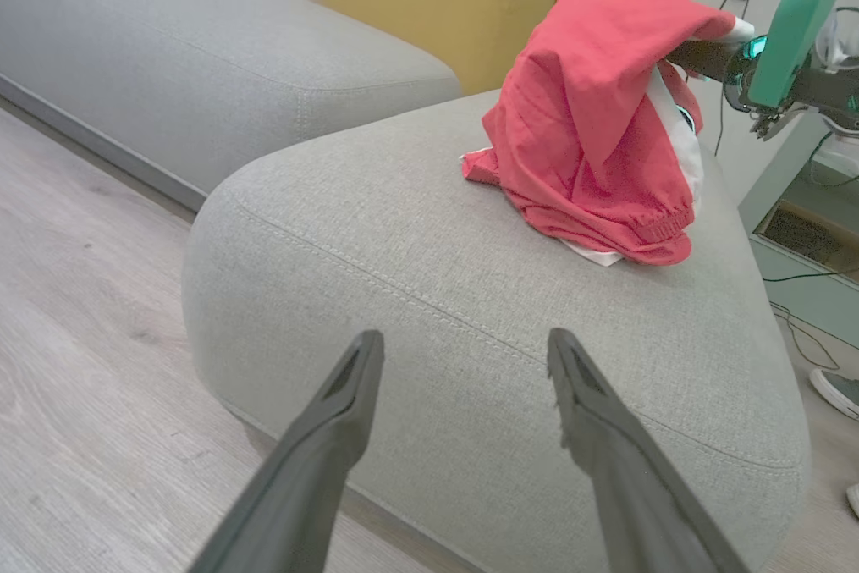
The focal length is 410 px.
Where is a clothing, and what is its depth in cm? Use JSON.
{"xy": [590, 159], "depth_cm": 33.2}
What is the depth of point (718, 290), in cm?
39.2
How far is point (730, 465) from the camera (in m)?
0.28
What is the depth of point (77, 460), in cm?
43.5
